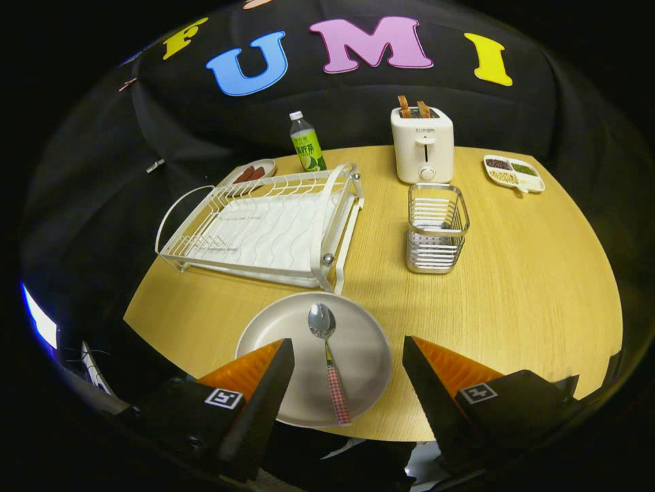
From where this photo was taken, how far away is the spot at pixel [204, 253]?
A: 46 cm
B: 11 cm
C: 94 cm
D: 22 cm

A

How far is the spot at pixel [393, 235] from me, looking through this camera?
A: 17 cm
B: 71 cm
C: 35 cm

C

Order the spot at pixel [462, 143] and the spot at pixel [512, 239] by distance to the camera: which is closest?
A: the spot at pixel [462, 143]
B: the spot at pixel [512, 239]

B

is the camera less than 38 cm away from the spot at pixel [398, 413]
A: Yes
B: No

A

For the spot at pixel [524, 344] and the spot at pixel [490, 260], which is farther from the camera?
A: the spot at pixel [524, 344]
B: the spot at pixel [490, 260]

B

